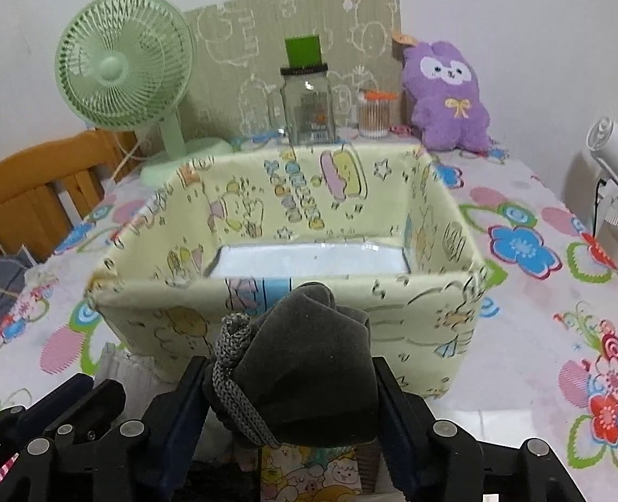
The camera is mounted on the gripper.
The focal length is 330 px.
### How far does the dark pouch at (312, 369) lie from the point of view of this shot?
8.9 cm

### What distance is there between the dark pouch at (312, 369) and the jar at (306, 105)?
43.9 cm

### Guess how far the jar at (306, 105) is from the lens.
45.3 cm

### depth check: the surface at (186, 385) beyond the surface at (291, 7)? (Y/N)
N

### ok so the surface at (266, 128) and the surface at (348, 341), which one is further away from the camera in this shot
the surface at (266, 128)

### Which is the closer of the two, the surface at (484, 89) or the surface at (141, 69)?
the surface at (141, 69)

### Estimate depth: the surface at (222, 252).
29.4 cm

### Please estimate how far the surface at (291, 7) lies from the surface at (186, 385).
61.3 cm

